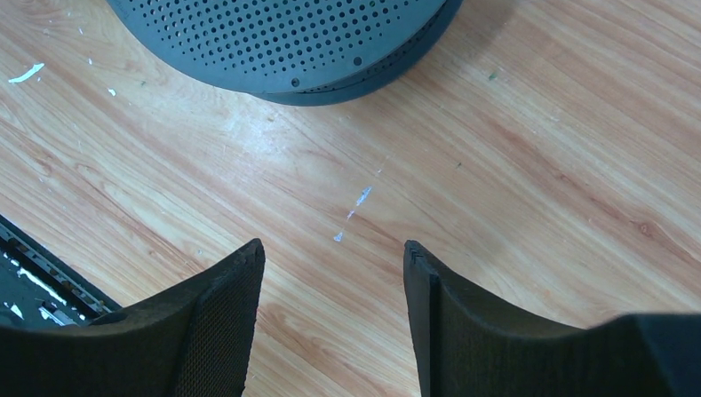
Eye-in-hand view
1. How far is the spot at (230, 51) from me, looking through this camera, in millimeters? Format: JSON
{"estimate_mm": 178}
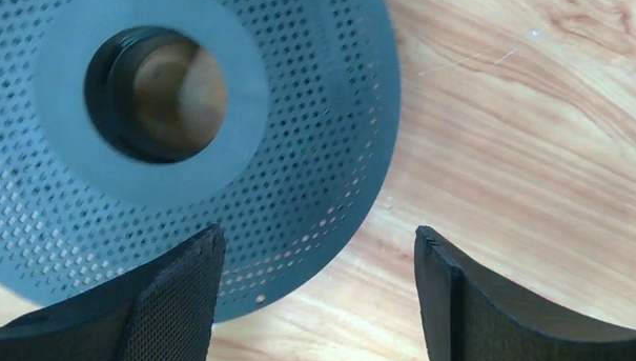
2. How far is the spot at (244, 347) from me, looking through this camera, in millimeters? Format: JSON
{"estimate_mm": 276}
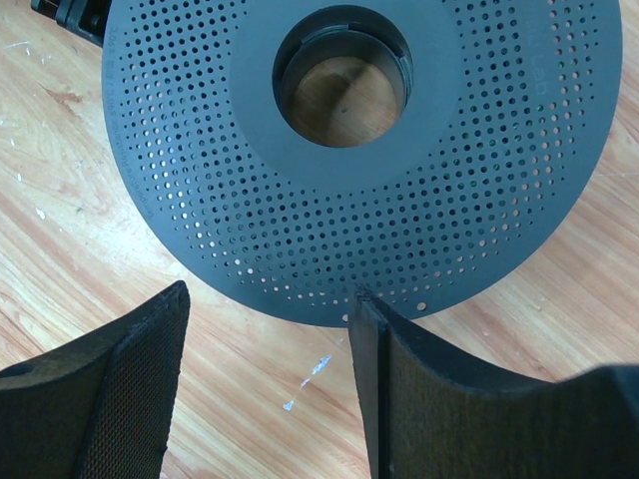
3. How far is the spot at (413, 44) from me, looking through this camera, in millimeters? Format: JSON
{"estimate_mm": 161}
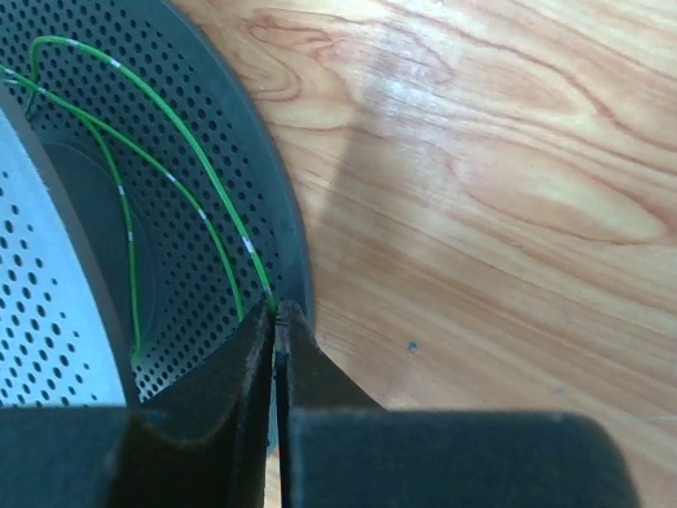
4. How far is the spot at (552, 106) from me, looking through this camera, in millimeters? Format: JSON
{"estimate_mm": 113}
